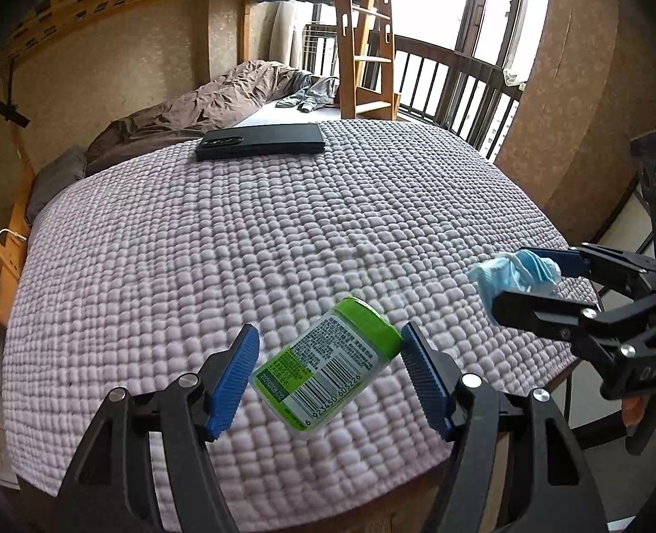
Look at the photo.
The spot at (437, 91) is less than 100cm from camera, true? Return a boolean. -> false
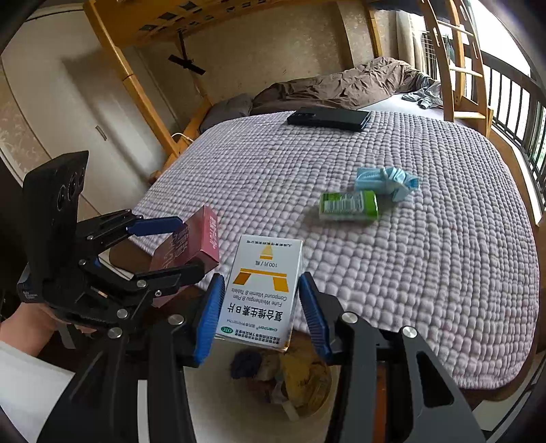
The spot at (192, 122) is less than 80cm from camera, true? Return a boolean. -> false
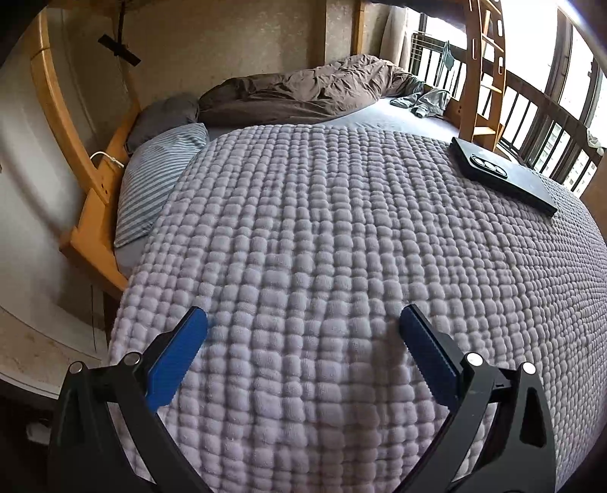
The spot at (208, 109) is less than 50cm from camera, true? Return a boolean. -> false
